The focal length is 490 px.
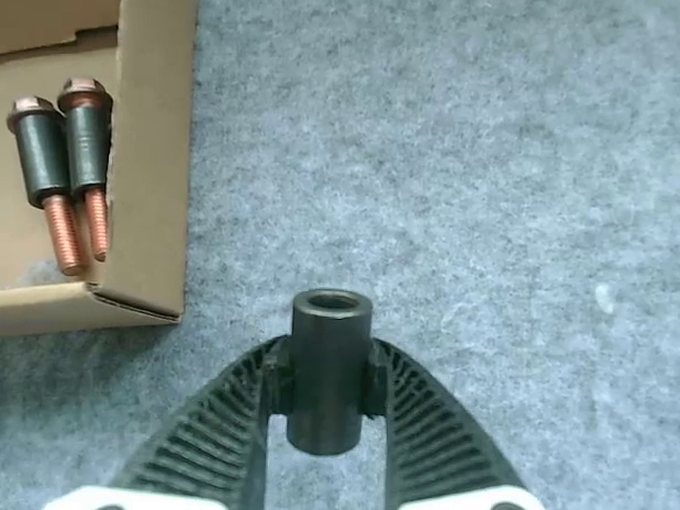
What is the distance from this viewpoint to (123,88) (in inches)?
6.19

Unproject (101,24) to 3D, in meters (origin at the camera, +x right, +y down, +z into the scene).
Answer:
(-0.103, -0.099, 0.218)

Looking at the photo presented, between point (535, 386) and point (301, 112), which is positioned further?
point (301, 112)

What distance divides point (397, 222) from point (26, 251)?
0.148 meters

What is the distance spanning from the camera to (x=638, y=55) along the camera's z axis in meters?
0.175

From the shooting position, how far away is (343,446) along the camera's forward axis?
0.117 m

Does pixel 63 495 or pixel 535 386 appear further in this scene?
pixel 63 495

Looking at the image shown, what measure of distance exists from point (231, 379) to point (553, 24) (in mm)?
173

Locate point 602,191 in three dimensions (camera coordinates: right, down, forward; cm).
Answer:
(8.9, -2.1, 16.5)

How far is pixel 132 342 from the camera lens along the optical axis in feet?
0.611

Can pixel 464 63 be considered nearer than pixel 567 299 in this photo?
No

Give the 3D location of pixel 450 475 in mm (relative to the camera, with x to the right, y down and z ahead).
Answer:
(18, 36, 81)

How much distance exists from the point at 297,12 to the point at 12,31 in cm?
12.6

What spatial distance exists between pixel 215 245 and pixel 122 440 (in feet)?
0.248

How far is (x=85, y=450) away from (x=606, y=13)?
0.248m

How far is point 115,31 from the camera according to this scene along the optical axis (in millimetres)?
225

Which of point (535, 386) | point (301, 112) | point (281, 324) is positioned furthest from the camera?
point (301, 112)

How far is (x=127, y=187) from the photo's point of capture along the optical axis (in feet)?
0.508

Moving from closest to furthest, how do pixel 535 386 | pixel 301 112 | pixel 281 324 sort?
pixel 535 386, pixel 281 324, pixel 301 112

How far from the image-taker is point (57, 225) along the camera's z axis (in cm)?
19.1

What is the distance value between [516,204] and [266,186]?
9.3 cm

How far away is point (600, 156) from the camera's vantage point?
16.9 cm

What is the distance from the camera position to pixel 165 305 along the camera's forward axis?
6.74 inches
